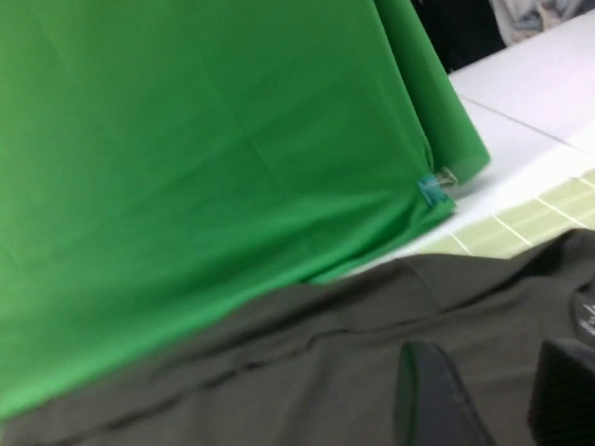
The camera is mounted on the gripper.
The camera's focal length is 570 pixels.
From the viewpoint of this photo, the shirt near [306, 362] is 54.7 cm away.
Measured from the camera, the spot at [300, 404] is 49.7 cm away.
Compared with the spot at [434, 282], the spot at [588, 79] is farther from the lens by 37.2 cm.
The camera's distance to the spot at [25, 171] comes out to 66.2 cm.
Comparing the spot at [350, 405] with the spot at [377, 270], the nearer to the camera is the spot at [350, 405].
